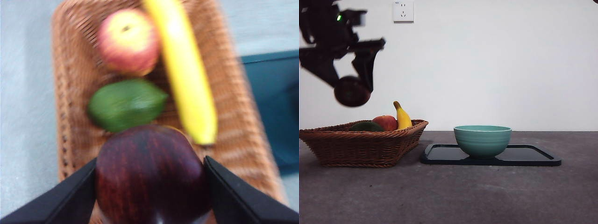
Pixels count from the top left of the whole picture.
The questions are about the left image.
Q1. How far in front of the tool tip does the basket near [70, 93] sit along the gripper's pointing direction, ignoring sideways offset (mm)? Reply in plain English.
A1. Depth-wise, along the approach, the basket near [70, 93] lies in front of the fingers by 110 mm.

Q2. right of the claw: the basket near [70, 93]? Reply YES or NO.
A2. NO

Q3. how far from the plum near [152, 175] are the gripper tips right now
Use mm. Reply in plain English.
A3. The gap from the gripper tips to the plum near [152, 175] is around 33 mm.

